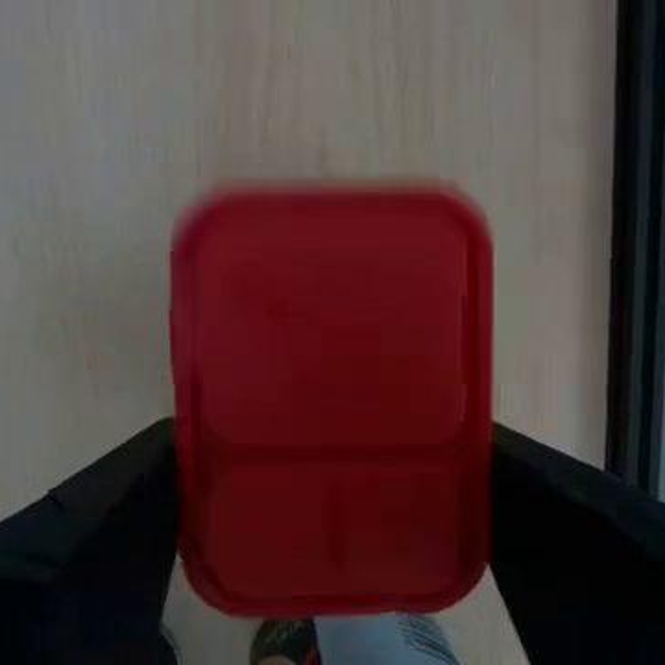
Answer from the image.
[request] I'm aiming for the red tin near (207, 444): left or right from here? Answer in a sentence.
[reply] Relative to the end effector, the red tin near (207, 444) falls on the left.
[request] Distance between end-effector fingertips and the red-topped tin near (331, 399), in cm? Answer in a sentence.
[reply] The Euclidean distance from the gripper fingertips to the red-topped tin near (331, 399) is 2.4 centimeters.
